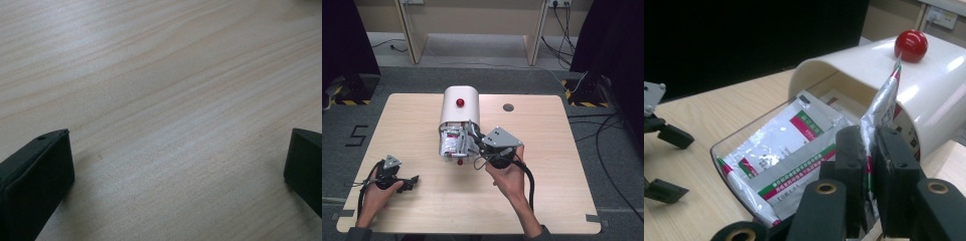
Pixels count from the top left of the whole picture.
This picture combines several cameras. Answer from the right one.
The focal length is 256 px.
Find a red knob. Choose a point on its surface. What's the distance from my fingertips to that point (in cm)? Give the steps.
Where the fingertips would meet: at (862, 144), depth ≈ 11.2 cm
Red knob: at (911, 45), depth ≈ 19.7 cm
Ahead = object depth − fingertip depth = 19.7 − 11.2 = 8.5 cm
Right of the fingertips ≈ 4.5 cm
Down from the fingertips ≈ -7.1 cm
Straight-line distance = √(ahead² + right² + down²) = √(8.5² + 4.5² + (-7.1)²) = 12.0 cm
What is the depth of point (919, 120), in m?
0.16
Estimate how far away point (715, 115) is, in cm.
43.8
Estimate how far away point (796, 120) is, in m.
0.20
